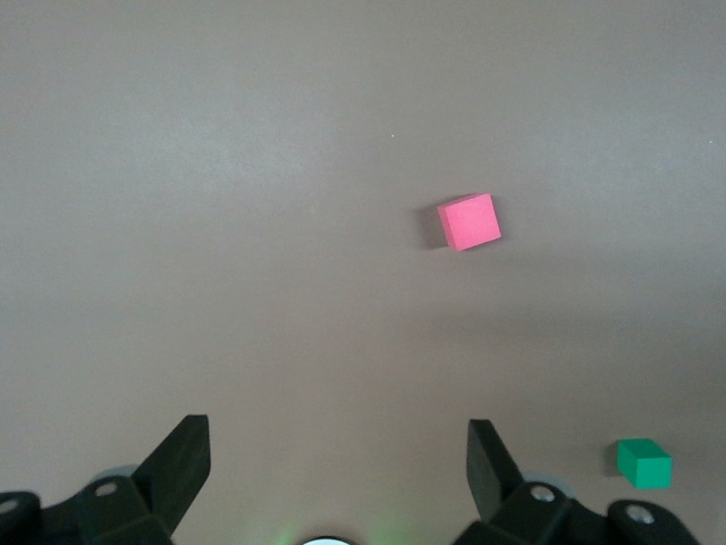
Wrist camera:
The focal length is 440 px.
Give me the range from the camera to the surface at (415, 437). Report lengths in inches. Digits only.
26.9
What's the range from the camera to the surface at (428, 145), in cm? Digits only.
60.4
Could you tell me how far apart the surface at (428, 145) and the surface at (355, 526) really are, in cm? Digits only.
60.6
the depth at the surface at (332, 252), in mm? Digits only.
633
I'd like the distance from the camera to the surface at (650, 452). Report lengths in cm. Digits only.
64.7
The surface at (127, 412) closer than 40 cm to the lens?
no
